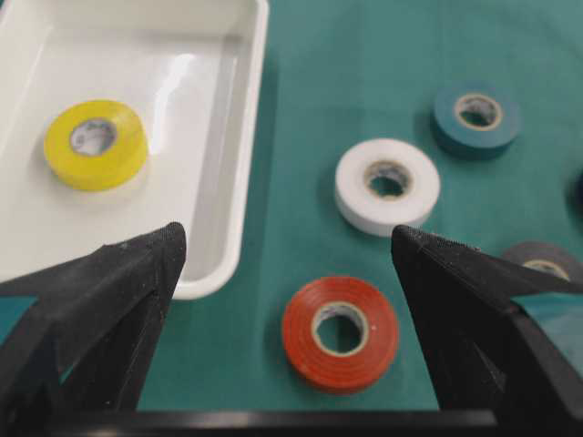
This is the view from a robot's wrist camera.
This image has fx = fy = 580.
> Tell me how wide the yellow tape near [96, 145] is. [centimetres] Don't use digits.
seven centimetres
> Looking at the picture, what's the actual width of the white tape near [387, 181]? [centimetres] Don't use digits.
seven centimetres
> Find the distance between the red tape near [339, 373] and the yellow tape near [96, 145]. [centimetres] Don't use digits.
twenty-five centimetres
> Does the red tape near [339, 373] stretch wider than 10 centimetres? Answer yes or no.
no
